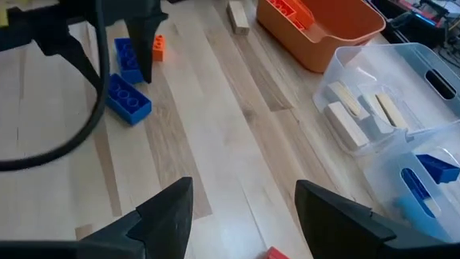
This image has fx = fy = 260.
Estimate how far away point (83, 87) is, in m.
0.332
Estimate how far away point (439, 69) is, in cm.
40.7
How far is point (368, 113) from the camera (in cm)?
37.7
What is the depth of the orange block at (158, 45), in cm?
36.0
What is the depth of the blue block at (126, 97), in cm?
32.1
